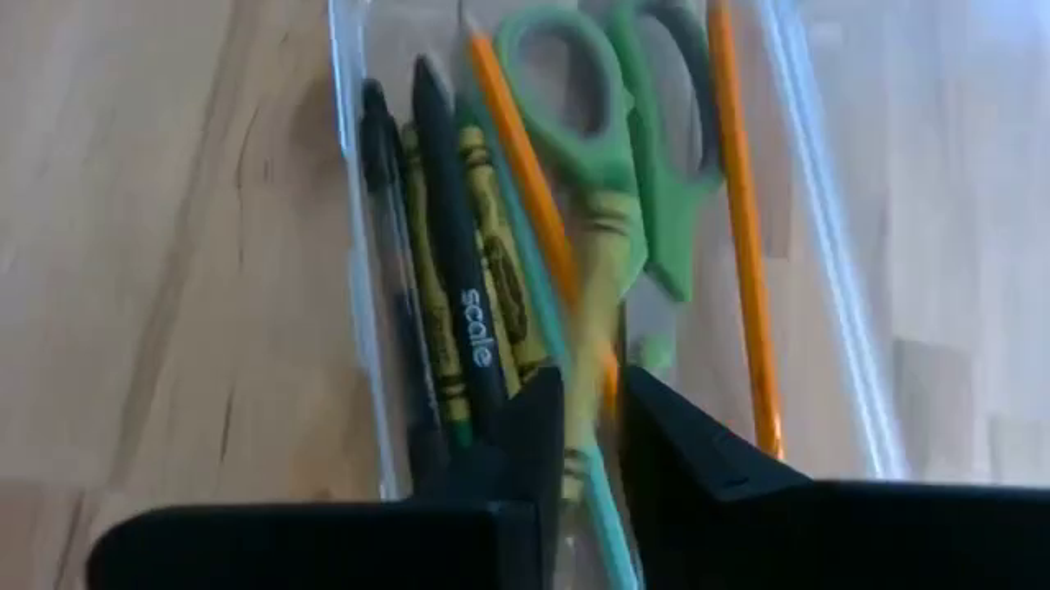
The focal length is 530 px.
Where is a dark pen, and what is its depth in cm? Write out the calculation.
Pixel: (453, 228)
Endpoints: (435, 249), (477, 240)
Span in pixels = sqrt((477 - 435)^2 + (249 - 240)^2) = 43 px
Actual span: about 1.1 cm
Depth = focal length * actual span / span in pixels = 530 * 1.1 / 43 = 13.6 cm
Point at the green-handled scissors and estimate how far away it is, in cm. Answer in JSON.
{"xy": [617, 163], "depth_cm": 15.6}
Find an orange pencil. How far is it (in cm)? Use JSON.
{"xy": [748, 279], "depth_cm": 16.0}
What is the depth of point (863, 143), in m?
0.204
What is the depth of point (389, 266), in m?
0.142
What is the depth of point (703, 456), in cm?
6.7
